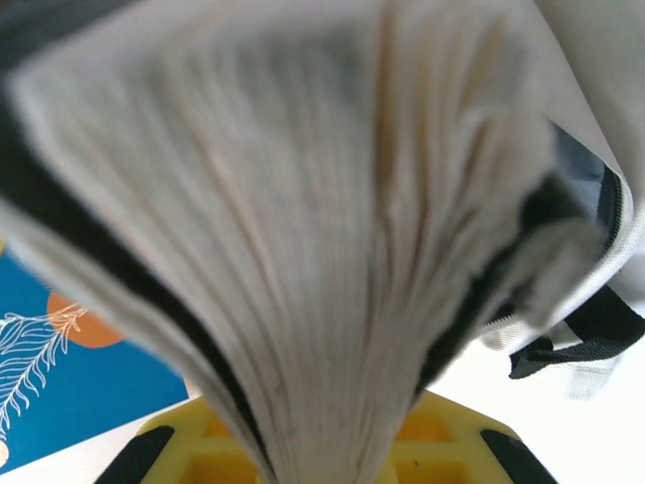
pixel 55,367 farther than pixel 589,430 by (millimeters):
452
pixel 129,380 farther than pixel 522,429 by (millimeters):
464
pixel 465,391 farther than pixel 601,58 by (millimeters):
118
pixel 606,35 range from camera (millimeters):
176
